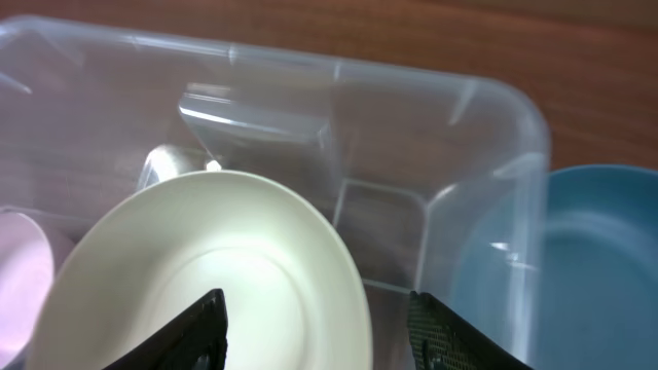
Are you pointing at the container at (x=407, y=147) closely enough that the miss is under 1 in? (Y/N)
N.

